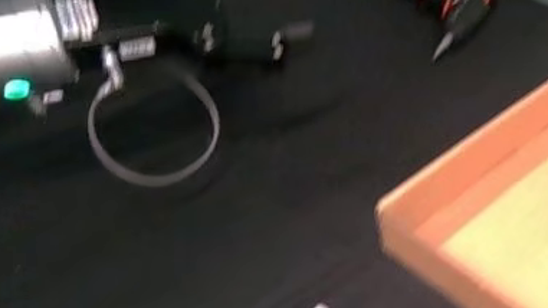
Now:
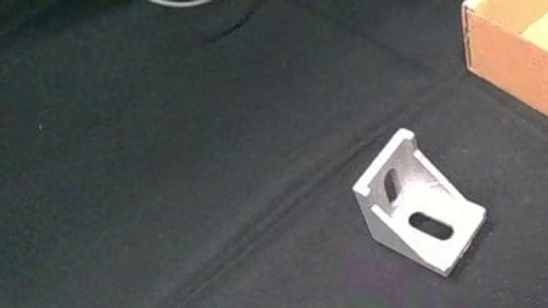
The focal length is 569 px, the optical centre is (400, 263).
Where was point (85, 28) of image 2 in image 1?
[66, 183]
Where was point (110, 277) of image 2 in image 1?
out of view
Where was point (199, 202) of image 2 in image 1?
out of view
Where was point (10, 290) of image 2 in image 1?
out of view
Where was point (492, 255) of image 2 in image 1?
out of view
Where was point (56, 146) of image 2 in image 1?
[28, 288]
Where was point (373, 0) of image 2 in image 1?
[311, 181]
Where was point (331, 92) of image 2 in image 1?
[270, 259]
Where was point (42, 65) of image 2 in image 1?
[24, 214]
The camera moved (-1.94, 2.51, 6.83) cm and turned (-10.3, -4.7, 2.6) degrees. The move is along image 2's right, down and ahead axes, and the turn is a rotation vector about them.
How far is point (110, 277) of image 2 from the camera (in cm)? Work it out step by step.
In image 1: out of view, so can't triangulate
Depth: about 26.9 cm
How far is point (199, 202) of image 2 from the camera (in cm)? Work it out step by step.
In image 1: out of view, so can't triangulate
Depth: about 28.3 cm
